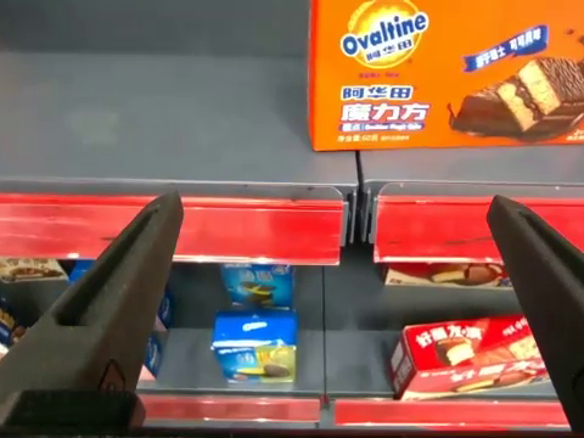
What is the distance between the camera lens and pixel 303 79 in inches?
11.52

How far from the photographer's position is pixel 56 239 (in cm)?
23.9

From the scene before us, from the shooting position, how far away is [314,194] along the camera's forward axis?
0.733 ft

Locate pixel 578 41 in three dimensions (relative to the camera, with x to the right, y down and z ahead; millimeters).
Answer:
(141, -87, 188)

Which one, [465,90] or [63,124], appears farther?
[63,124]

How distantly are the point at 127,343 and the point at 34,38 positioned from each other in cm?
35.4

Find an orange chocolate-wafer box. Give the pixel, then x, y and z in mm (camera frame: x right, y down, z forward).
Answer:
(476,67), at (95, -78, 200)

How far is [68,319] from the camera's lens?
79 mm

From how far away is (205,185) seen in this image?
0.754 feet

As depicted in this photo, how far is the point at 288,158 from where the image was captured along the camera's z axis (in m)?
0.240

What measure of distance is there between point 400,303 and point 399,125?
1.416 ft

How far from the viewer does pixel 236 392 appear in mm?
540

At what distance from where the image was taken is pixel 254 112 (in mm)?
269

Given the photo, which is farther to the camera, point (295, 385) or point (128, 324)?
point (295, 385)

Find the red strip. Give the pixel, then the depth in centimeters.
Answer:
[240, 225], 22.8 centimeters

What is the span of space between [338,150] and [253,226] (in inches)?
2.77

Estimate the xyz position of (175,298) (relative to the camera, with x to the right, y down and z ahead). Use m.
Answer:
(-0.180, 0.124, 0.628)

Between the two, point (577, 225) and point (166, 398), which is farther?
point (166, 398)

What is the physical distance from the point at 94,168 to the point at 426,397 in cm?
47.7
